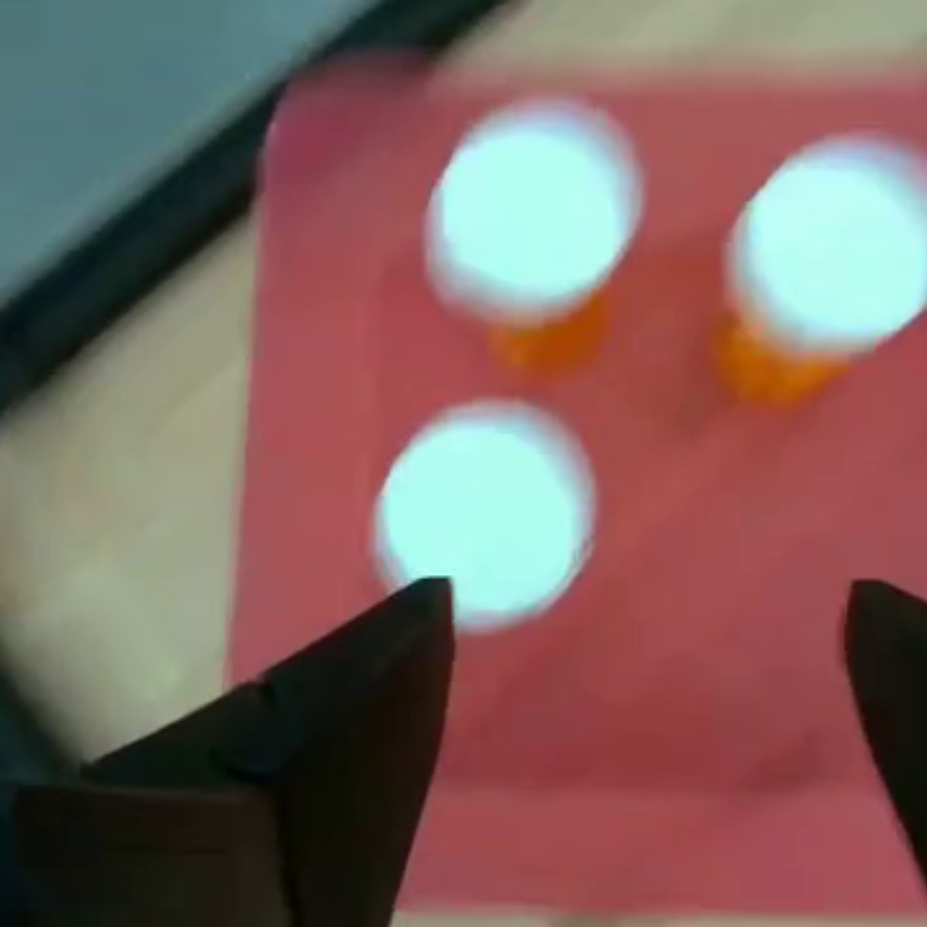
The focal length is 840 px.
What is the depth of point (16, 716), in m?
0.229
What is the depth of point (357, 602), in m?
0.233
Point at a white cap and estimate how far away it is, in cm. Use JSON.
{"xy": [535, 205], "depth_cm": 18.2}
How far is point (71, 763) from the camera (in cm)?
22.9
